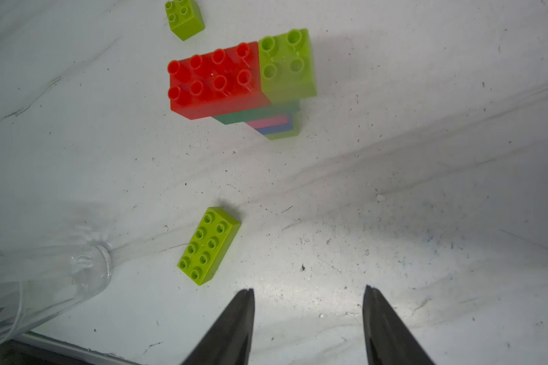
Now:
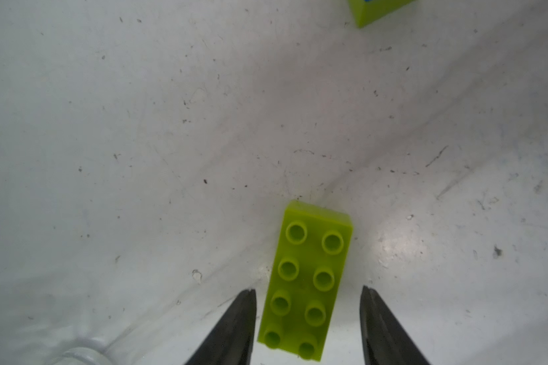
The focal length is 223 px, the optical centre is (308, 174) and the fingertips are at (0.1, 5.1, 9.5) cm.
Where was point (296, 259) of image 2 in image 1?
[204, 231]
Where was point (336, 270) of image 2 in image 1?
[218, 242]
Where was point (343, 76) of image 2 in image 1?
[258, 157]
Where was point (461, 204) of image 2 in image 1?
[292, 236]
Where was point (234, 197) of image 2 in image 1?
[195, 196]
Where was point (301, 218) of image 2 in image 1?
[211, 213]
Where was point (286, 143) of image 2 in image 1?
[225, 179]
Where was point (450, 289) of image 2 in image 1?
[276, 280]
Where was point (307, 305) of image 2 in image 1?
[201, 254]
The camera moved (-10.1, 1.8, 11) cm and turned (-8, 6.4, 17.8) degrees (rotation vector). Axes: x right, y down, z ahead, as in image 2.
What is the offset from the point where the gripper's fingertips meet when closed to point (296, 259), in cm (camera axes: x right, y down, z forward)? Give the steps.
Match in image 1: (204, 231)
Lens distortion: small
With the camera's turn undone = (204, 231) rotated by (8, -6.4, -17.8) degrees = (195, 235)
Parallax in x = 195 - 296 = -101 px
Pixels from centre = 195 - 308 = -113 px
Depth = (focal length * move right - pixels from centre * move ahead) / parallax = (223 * (-10.1) - (-113) * 11) / (-101) = (-2252.3 - (-1243)) / (-101) = -1009.3 / (-101) = 10.0 cm
Right of the camera ~ -0.5 cm
Down from the camera ~ 3.6 cm
Offset = (right, down, depth) - fingertips = (-0.5, 3.6, 10.0) - (0.1, 5.1, 9.5) = (-0.6, -1.5, 0.5) cm
If I closed now, would that point be between the fingertips? maybe
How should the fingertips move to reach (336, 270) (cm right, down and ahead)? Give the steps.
Match in image 1: (218, 242)
Lens distortion: small
With the camera's turn undone = (218, 242) rotated by (8, -6.4, -17.8) degrees = (213, 240)
Parallax in x = 213 - 336 = -123 px
Pixels from centre = 213 - 308 = -95 px
Depth = (focal length * move right - pixels from centre * move ahead) / parallax = (223 * (-10.1) - (-95) * 11) / (-123) = (-2252.3 - (-1045)) / (-123) = -1207.3 / (-123) = 9.8 cm
Right of the camera ~ 1.3 cm
Down from the camera ~ 4.0 cm
Offset = (right, down, depth) - fingertips = (1.3, 4.0, 9.8) - (0.1, 5.1, 9.5) = (1.2, -1.1, 0.3) cm
If I closed now, would that point be between the fingertips? maybe
